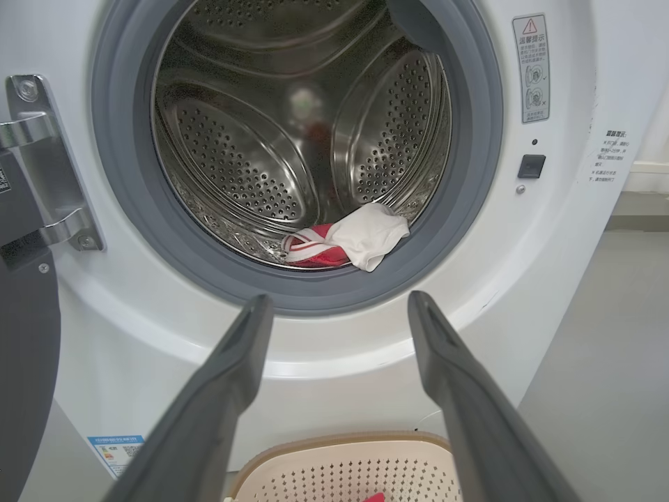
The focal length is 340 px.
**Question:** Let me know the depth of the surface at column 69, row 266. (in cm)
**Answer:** Around 31.9 cm

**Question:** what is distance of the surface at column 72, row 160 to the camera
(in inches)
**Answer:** Around 10.9 in

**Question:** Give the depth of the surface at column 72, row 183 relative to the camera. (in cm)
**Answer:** Around 28.5 cm

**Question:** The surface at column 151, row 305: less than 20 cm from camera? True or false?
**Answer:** False

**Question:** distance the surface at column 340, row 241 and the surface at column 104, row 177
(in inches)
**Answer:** Around 9.7 in

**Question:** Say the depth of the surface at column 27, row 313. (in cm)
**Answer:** Around 24.8 cm

